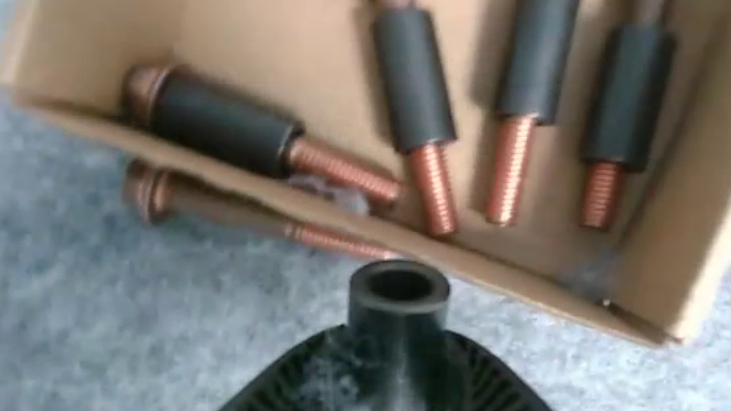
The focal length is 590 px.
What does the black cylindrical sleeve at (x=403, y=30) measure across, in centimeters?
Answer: 1.6
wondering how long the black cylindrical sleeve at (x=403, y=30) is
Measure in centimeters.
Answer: 3.5
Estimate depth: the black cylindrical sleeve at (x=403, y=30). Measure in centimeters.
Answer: 15.0
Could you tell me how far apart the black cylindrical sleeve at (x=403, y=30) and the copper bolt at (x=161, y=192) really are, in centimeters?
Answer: 7.7
